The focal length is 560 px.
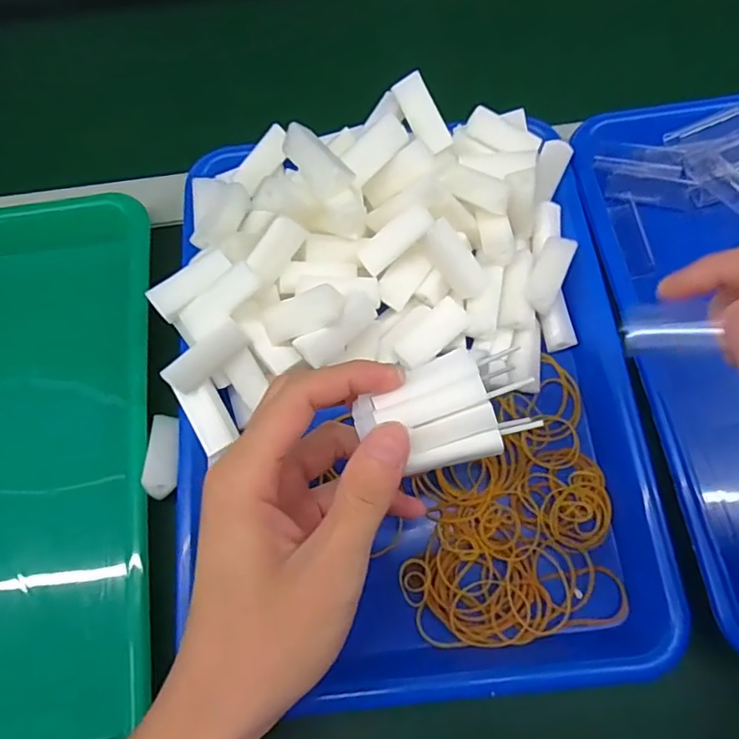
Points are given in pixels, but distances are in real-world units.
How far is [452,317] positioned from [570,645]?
180 millimetres

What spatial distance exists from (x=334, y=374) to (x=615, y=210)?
25.1 centimetres

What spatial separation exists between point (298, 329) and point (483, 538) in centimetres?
14.7

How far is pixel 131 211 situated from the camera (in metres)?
0.357

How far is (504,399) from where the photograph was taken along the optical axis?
0.327 metres

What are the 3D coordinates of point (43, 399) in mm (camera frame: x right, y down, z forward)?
(-310, 28, 530)

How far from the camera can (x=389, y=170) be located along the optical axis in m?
0.327

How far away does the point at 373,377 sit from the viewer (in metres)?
0.220

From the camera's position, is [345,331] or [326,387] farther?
[345,331]

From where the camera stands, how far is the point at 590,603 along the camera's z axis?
11.30 inches

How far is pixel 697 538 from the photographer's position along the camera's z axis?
27.7cm

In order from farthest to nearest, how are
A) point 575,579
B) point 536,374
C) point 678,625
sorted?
1. point 536,374
2. point 575,579
3. point 678,625

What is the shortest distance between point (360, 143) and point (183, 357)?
15.7cm

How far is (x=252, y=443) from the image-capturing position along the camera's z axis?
0.207m

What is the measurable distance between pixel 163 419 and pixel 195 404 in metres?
0.035

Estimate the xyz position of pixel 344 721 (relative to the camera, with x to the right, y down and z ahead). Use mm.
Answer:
(-13, 181, 287)

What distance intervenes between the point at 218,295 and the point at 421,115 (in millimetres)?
159

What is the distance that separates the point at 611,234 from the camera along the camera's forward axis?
0.336 metres

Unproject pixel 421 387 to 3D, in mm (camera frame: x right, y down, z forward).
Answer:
(22, 7, 230)

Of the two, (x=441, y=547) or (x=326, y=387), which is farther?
(x=441, y=547)

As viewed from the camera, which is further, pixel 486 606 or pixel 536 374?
pixel 536 374

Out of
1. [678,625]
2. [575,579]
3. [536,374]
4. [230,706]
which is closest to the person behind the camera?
[230,706]

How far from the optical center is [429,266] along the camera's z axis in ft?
1.060
